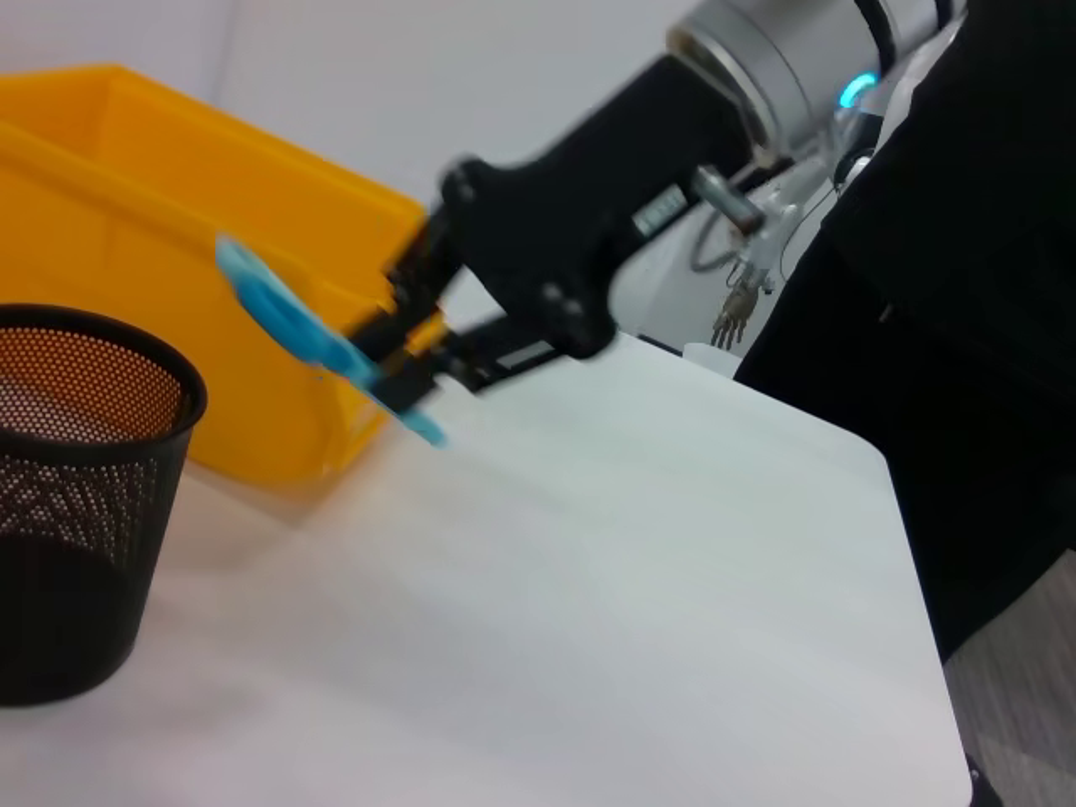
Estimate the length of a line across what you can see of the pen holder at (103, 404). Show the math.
Physical size ≈ 12.1 cm
Opposite edges: (103, 318), (103, 680)
Size in pixels = 680 - 318 = 362 px
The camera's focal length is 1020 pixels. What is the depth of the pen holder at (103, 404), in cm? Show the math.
Depth = focal length × physical size / size in pixels = 1020 × 12.1 / 362 = 34.1 cm
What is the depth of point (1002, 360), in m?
0.919
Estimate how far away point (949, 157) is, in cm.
89.7
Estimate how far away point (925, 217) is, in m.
0.919
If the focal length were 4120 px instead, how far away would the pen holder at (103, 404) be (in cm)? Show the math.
Depth = focal length × physical size / size in pixels = 4120 × 12.1 / 362 = 137.7 cm
